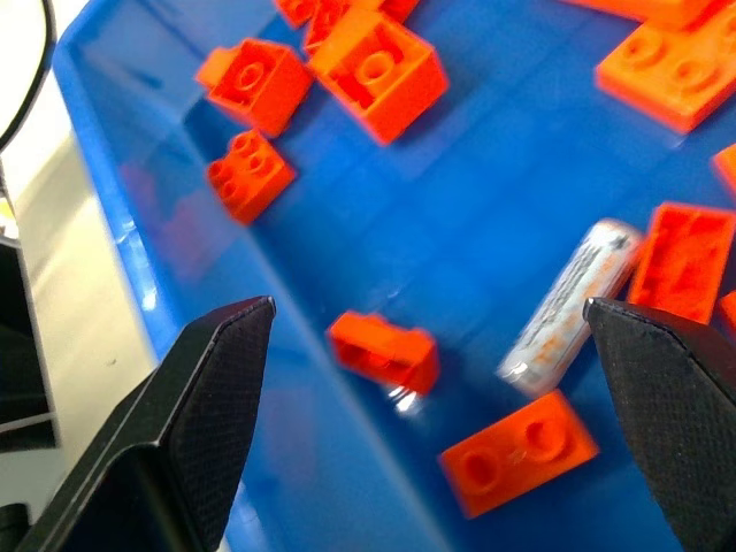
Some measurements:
dist the surface at (x=450, y=98) to the silver-grey cylindrical battery located at (x=573, y=303) = 0.090 m.
closer to camera (the surface at (x=73, y=270) vs the silver-grey cylindrical battery located at (x=573, y=303)) = The silver-grey cylindrical battery located at (x=573, y=303).
depth at the surface at (x=450, y=98) = 0.166 m.
the surface at (x=51, y=167) camera depth = 0.287 m.
the surface at (x=669, y=79) distance to camera = 0.123 m.
measured depth of the surface at (x=677, y=155) = 0.125 m.
closest between the surface at (x=690, y=198) and the surface at (x=519, y=165) = The surface at (x=690, y=198).
range the surface at (x=669, y=79) to the surface at (x=677, y=155) = 0.021 m.
